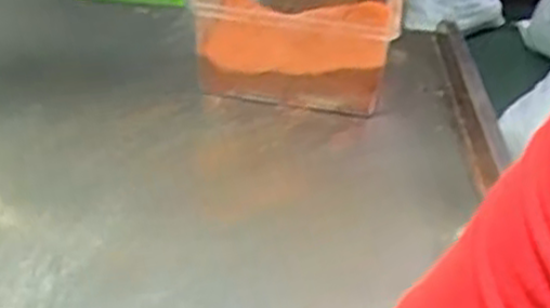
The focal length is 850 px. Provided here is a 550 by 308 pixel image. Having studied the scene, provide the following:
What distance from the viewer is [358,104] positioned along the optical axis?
4.126 feet

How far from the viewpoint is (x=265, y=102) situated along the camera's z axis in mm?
1240

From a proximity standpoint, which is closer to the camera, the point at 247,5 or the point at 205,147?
the point at 205,147

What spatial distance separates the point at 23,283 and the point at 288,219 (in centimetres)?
30.5

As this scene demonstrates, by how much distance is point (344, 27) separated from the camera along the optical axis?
1190 mm

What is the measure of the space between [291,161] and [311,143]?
59mm

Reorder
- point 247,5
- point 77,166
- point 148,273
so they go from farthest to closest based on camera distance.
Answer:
point 247,5
point 77,166
point 148,273

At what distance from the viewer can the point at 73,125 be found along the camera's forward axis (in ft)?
3.707

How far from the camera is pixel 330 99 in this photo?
1238 mm

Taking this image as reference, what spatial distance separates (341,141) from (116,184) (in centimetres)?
30.8

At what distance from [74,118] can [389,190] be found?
1.380ft

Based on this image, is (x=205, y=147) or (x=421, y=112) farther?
(x=421, y=112)

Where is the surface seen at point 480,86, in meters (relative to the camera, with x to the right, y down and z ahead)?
(0.311, -0.102, 1.278)

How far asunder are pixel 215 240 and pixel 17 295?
215mm

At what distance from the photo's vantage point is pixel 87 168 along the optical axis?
1.123m

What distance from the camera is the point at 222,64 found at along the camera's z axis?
121.1 cm

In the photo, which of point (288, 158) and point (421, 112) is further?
point (421, 112)

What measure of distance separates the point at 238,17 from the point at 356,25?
170mm

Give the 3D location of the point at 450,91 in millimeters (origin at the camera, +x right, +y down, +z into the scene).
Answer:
(276, -99, 1328)

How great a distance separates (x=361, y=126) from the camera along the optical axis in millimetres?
1230

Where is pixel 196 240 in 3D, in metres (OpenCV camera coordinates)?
(-0.087, 0.096, 0.959)

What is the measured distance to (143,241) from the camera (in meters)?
0.944

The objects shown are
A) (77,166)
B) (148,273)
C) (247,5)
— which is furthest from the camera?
(247,5)
